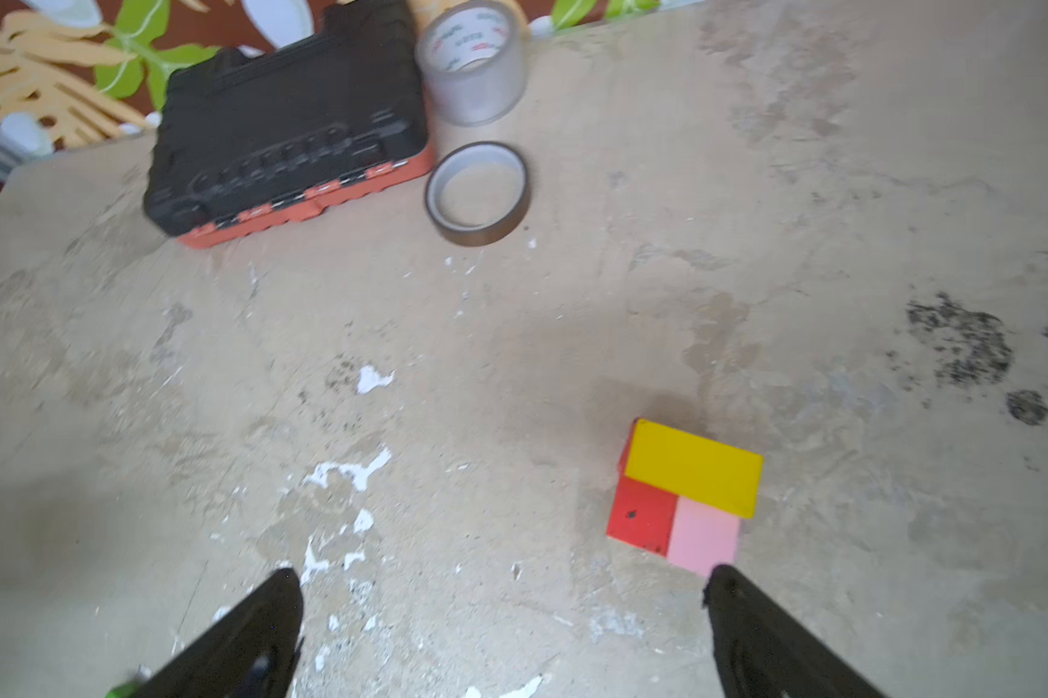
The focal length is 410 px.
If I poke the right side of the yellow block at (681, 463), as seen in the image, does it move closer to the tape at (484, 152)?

Yes.

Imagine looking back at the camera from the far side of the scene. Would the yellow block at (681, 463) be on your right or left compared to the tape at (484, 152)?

Left.

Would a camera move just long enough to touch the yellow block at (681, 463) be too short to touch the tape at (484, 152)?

Yes.

